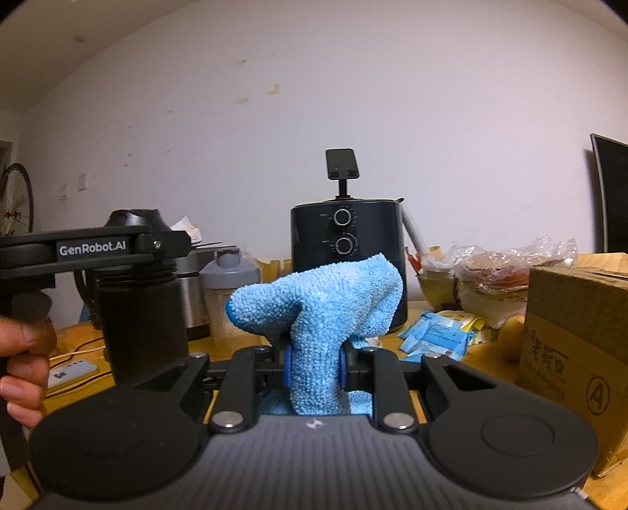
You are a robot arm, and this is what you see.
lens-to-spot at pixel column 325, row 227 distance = 0.577 meters
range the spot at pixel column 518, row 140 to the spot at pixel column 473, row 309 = 0.829 meters
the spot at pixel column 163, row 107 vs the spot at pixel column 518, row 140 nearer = the spot at pixel column 518, row 140
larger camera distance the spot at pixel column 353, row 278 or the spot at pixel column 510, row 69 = the spot at pixel column 510, row 69
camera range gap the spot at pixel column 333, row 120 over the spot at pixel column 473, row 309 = 0.473 meters
